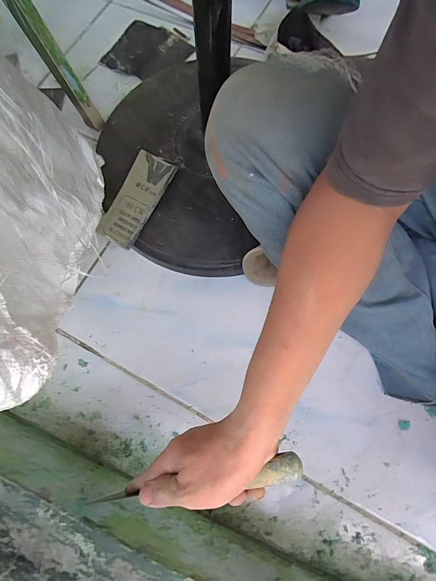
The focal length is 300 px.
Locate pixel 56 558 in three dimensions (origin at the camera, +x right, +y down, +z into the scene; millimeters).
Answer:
(-139, 230, 255)

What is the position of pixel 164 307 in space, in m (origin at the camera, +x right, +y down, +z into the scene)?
(-0.078, 0.024, 0.429)

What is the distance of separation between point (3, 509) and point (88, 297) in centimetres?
25.7

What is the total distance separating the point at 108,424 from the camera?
0.393 m

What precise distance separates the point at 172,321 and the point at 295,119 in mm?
285

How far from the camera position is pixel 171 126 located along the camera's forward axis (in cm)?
45.6

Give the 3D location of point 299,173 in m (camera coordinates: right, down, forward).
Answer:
(0.073, -0.105, 0.266)

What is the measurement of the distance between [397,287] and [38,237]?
0.387 m

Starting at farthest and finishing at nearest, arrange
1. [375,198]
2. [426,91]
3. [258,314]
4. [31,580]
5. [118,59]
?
[118,59] → [258,314] → [31,580] → [375,198] → [426,91]

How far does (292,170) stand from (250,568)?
380 mm

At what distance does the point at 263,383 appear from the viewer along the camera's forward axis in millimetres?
227

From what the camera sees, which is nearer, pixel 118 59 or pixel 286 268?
pixel 286 268

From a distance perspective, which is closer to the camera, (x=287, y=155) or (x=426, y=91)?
(x=426, y=91)

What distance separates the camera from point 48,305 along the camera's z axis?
0.336m

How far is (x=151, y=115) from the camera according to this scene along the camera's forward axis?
474 mm

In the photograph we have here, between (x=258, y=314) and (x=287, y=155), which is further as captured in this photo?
(x=258, y=314)

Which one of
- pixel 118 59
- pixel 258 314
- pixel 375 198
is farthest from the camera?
pixel 118 59

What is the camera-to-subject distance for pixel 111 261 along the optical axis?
1.505ft

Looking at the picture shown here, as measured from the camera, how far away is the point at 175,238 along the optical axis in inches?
16.40

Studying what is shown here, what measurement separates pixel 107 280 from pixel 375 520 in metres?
0.461

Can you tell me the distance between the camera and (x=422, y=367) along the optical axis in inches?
12.61

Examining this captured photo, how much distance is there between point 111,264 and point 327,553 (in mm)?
461

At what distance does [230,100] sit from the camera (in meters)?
0.260
